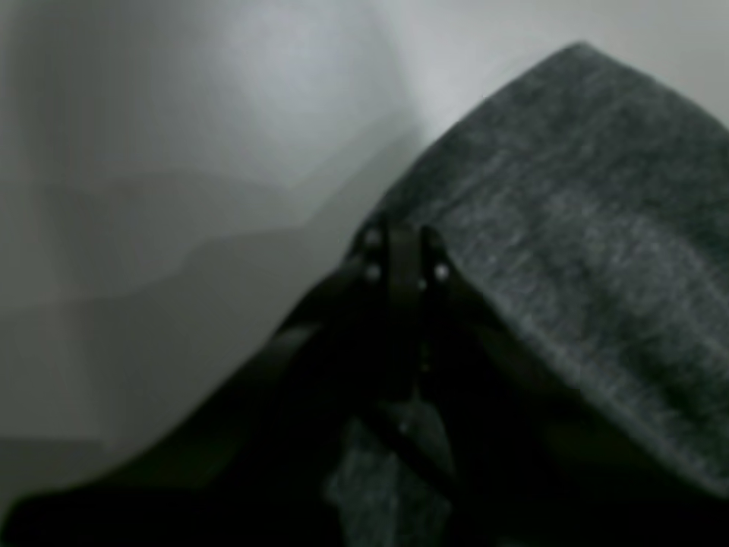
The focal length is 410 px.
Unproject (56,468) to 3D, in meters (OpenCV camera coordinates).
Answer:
(-0.071, 0.045, 0.100)

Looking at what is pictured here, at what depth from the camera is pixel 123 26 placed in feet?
0.365

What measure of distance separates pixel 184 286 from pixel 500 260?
0.085m

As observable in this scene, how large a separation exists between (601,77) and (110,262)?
0.500 ft

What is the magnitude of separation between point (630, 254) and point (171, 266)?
132 millimetres

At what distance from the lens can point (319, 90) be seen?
0.386ft

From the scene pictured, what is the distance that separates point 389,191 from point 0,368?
0.103 m

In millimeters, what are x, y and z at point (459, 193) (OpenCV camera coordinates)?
(28, -23, 117)

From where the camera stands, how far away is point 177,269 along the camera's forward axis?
0.108m

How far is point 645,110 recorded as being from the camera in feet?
0.418

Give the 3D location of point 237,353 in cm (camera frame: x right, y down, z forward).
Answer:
(-3.2, 2.0, 10.7)

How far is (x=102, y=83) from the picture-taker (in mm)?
109

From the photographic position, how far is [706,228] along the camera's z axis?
5.14 inches

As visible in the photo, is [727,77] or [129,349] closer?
[129,349]

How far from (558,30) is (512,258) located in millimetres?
79

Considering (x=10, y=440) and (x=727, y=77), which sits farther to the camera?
(x=727, y=77)

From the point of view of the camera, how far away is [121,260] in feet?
0.347

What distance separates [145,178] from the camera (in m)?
0.108

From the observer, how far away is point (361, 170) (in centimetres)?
11.7

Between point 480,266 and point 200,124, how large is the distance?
84mm
